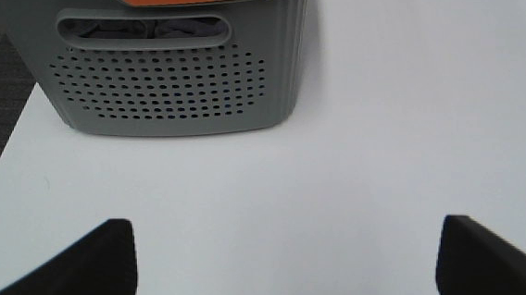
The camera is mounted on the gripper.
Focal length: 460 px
Please estimate how far the basket at 178,85 lies ahead of the gripper tips along its pointing axis. (in centimeters) Answer in a sentence. Answer: Only counting the approach direction, the basket at 178,85 is forward of the fingertip plane by 26.9 cm.
Quick one: is the basket at 178,85 leftward of the tool tip? (yes/no) Answer: Yes
